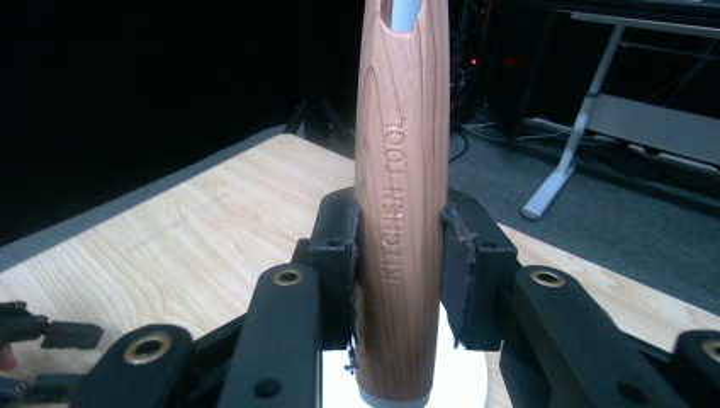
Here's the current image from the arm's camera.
Could you check which is nearer to the camera, the point at (31, 90) or the point at (551, 257)?
Looking at the point at (31, 90) and the point at (551, 257), what sits nearer the lens is the point at (551, 257).

Is the point at (600, 250) further back in the scene than the point at (362, 342)? (yes/no)
yes

What is the depth value of the point at (138, 169) (mm)?
The camera's distance to the point at (138, 169) comes out to 1183 mm.

Is the camera more than 900 mm away from the point at (637, 267)? (yes/no)
yes

Please report the distance between the lens and the point at (29, 28). Measure in mm.
The range from the camera to the point at (29, 28) is 839 mm.

Q: distance between the point at (637, 267) and the point at (600, 250) (mm)?
Going straight from the point at (637, 267) to the point at (600, 250) covers 109 mm.

